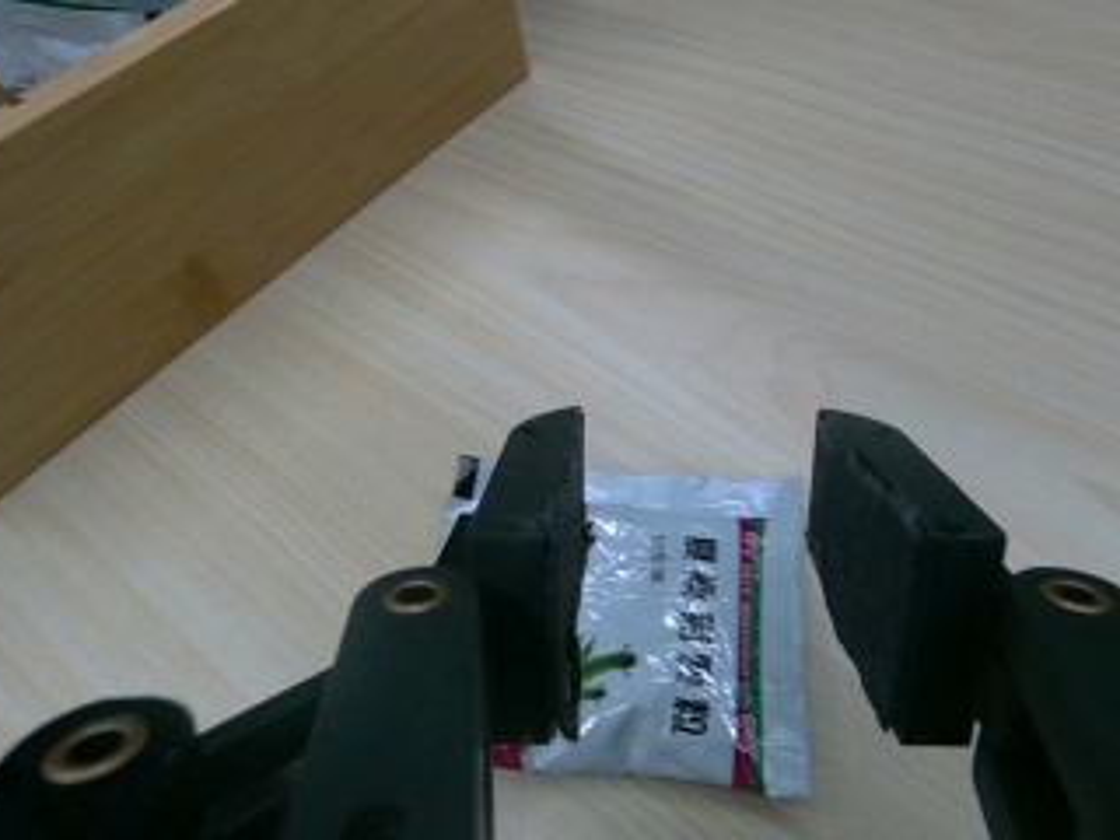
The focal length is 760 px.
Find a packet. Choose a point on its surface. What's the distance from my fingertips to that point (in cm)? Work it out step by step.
Where the fingertips would meet: at (692, 463), depth: about 11.2 cm
Packet: at (691, 600), depth: about 16.2 cm
Ahead = object depth - fingertip depth = 16.2 - 11.2 = 5.0 cm
Right of the fingertips: about 0.4 cm
Down from the fingertips: about 3.2 cm
Straight-line distance = sqrt(ahead^2 + right^2 + down^2) = sqrt(5.0^2 + 0.4^2 + 3.2^2) = 5.9 cm
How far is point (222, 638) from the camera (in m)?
0.178
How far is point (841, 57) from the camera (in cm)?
28.2
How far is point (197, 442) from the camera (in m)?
0.210
